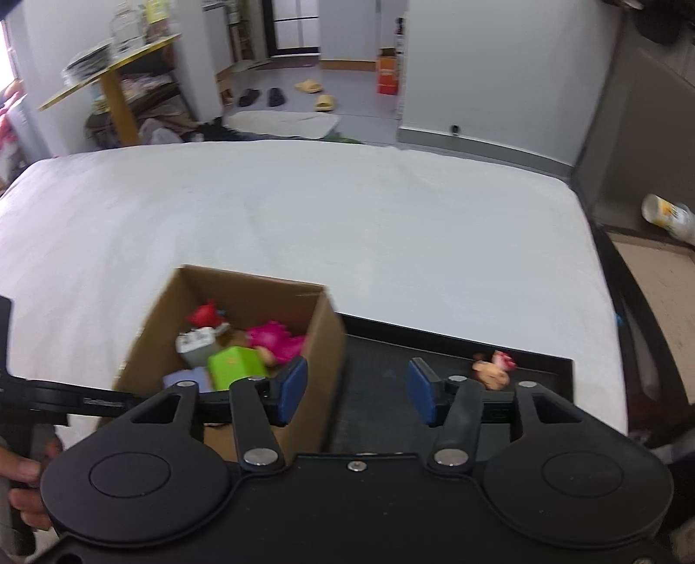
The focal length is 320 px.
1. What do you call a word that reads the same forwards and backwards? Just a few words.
A palindrome
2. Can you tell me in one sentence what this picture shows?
A black gripper with blue-tipped jaws is held over a white-covered table with a cardboard box of colorful toy-like objects and a black tray holding a small figure.
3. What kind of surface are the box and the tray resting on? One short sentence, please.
They are on a table covered with a white cloth.
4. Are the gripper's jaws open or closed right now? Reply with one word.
Open
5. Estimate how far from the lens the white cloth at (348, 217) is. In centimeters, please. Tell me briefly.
44.5 cm or so.
